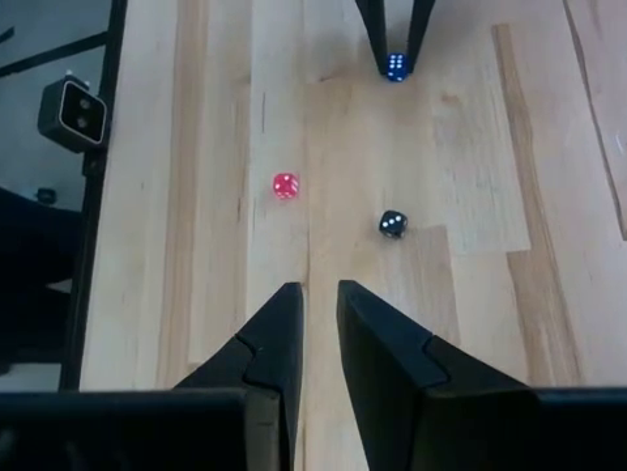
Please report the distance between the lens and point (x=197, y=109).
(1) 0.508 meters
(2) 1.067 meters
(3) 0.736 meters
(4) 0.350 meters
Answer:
(4) 0.350 meters
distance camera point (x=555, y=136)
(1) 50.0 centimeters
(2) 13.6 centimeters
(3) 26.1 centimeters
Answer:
(3) 26.1 centimeters
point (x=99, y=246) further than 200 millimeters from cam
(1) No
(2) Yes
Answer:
(2) Yes
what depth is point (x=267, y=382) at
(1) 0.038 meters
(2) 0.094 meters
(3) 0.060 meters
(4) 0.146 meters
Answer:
(3) 0.060 meters
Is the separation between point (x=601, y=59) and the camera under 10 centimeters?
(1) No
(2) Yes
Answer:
(1) No
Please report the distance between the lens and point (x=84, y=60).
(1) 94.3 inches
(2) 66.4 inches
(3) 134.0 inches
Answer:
(2) 66.4 inches
